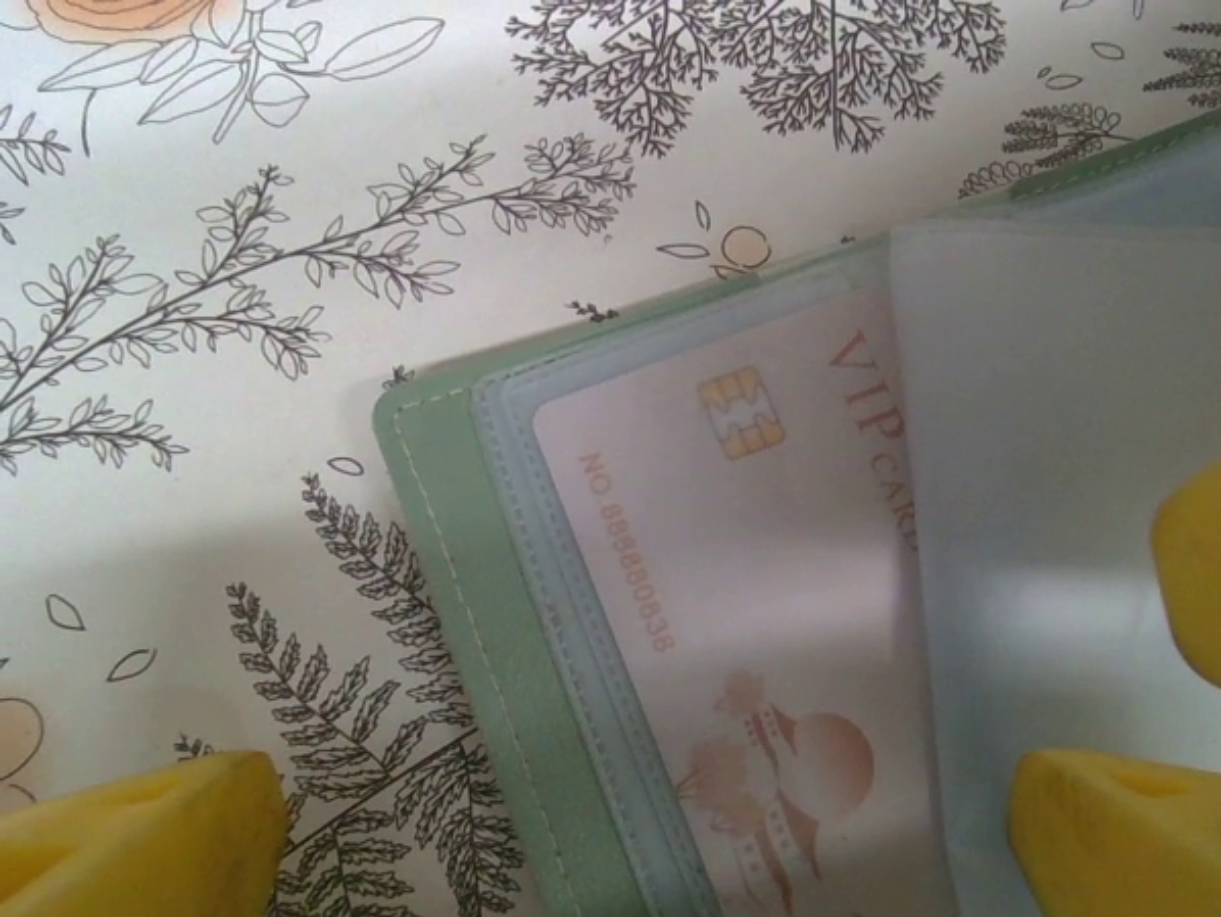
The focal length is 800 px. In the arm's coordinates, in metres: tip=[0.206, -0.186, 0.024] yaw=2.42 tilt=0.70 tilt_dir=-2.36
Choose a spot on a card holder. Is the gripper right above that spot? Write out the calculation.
Card holder: pixel (501, 558)
Where the gripper would land: (673, 778)
Offset right in the image ~ -0.022 m
Offset up in the image ~ 0.028 m
Image right, in the arm's axes = (cos(yaw), sin(yaw)) = (cos(2.42), sin(2.42)) = (-0.751, 0.661)
Image up, in the arm's axes = (-sin(yaw), cos(yaw)) = (-0.661, -0.751)
Move = offset right * image right + offset up * image up = -0.022 * (-0.751, 0.661) + 0.028 * (-0.661, -0.751) = (-0.002, -0.036) m
New position = tip + move = (0.206, -0.186) + (-0.002, -0.036) = (0.204, -0.222) m
Distance to move = sqrt((-0.002)**2 + (-0.036)**2) = 0.036 m
Lined up (within 0.02 m)? 0.036 >= 0.02, so no
